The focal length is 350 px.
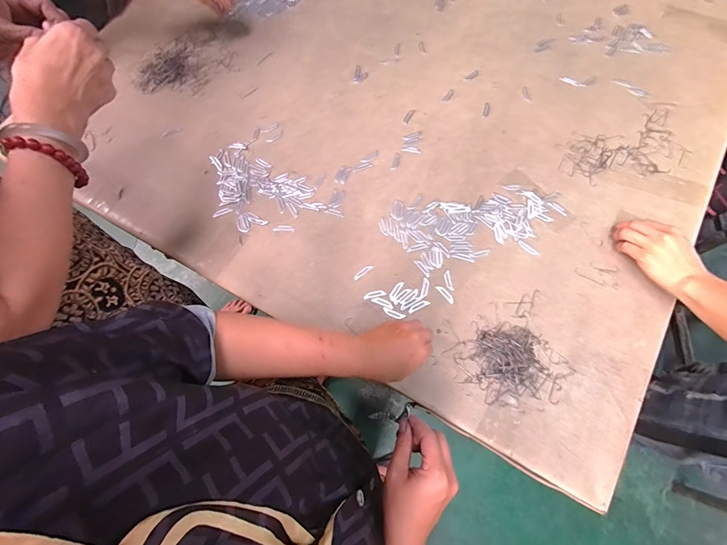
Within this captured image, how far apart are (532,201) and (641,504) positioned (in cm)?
123.6

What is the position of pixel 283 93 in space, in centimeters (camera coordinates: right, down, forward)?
(-16.0, -35.9, 70.2)

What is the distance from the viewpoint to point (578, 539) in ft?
3.78

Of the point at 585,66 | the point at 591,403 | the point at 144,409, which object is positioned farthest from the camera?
the point at 585,66

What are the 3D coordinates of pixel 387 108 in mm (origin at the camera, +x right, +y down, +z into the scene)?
(47, -318, 678)

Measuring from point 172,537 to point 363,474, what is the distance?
234 mm

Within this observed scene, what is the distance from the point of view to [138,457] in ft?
0.69

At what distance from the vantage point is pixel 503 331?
1.736 feet

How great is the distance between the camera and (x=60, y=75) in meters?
0.33

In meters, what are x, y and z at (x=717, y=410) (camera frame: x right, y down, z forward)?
(0.551, 0.215, 0.546)

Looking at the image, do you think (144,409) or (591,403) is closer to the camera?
(144,409)

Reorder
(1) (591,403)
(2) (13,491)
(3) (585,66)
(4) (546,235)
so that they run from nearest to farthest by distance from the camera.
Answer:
1. (2) (13,491)
2. (1) (591,403)
3. (4) (546,235)
4. (3) (585,66)

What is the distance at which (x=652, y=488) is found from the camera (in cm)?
117.7

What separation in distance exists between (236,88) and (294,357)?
58.9 centimetres

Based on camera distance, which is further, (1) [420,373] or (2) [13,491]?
(1) [420,373]

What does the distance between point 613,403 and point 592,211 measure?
30.4 centimetres

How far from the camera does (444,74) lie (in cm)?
70.0

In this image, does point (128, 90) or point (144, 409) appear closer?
point (144, 409)

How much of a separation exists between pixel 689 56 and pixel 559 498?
4.172 ft

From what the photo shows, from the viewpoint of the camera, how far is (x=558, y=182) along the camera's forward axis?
0.61 metres

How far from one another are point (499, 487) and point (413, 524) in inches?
41.85

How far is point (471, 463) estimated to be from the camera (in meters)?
1.19

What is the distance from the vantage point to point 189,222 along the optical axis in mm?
619
